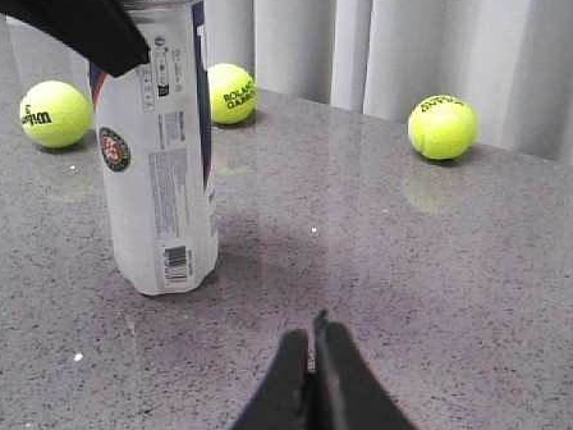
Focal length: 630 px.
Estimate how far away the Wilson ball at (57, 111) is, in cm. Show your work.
Real size ≈ 6.6 cm
Edge pixels: (34, 140), (76, 88)
Apparent size = √((76 - 34)² + (140 - 88)²) = 67 px
Depth = focal length × real size / apparent size = 630 × 6.6 / 67 = 62.1 cm
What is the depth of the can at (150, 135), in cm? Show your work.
Real size ≈ 7.0 cm
Edge pixels: (97, 139), (209, 132)
Apparent size = √((209 - 97)² + (139 - 132)²) = 112 px
Depth = focal length × real size / apparent size = 630 × 7.0 / 112 = 39.4 cm
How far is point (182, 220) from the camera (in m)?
0.423
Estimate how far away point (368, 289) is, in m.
0.466
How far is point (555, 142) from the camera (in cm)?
69.6
